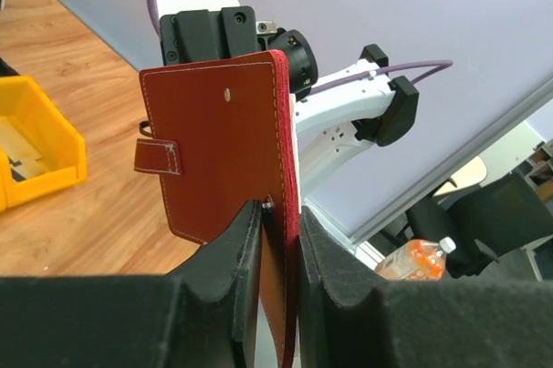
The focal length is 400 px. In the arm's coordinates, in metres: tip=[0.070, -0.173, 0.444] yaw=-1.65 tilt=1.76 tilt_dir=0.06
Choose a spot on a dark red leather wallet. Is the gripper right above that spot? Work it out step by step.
Dark red leather wallet: at (219, 150)
Going straight down, the gripper lands: below the image
Gap right in the image: about -0.027 m
Gap up in the image: about 0.014 m
Image right, in the arm's axes = (cos(yaw), sin(yaw)) = (cos(-1.65), sin(-1.65)) = (-0.079, -0.997)
Image up, in the arm's axes = (-sin(yaw), cos(yaw)) = (0.997, -0.079)
Move = gap right * image right + gap up * image up = -0.027 * (-0.079, -0.997) + 0.014 * (0.997, -0.079) = (0.016, 0.026) m
Target = tip + move = (0.070, -0.173) + (0.016, 0.026) = (0.086, -0.147) m
Length of the move = sqrt(0.016^2 + 0.026^2) = 0.031 m
Lined up (within 0.02 m)? 0.031 >= 0.02, so no
